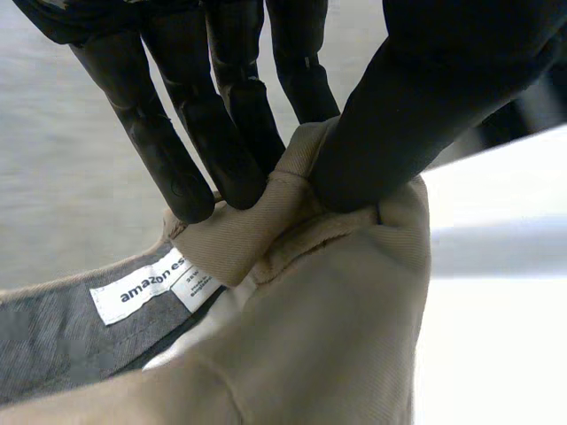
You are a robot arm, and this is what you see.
Estimate how far from the lens the spot at pixel (19, 234) is.
=> It's 20.9 inches away.
What depth would a depth sensor at the camera report for the spot at pixel (34, 67)?
=> 23.3 inches.
How far would I have to move to get from the spot at pixel (93, 121) to the spot at pixel (46, 220) in a straight line?
=> It comes to 7.8 inches.
Distance, the spot at pixel (47, 112) to the spot at pixel (66, 103)?
=> 1.5 inches
From the spot at pixel (34, 67), how far is the spot at pixel (19, 234)?
=> 11.4 inches
In this image, is the spot at pixel (35, 193) over 45 inches away from the camera? Write 1 for yes and 0 for no.
=> 0
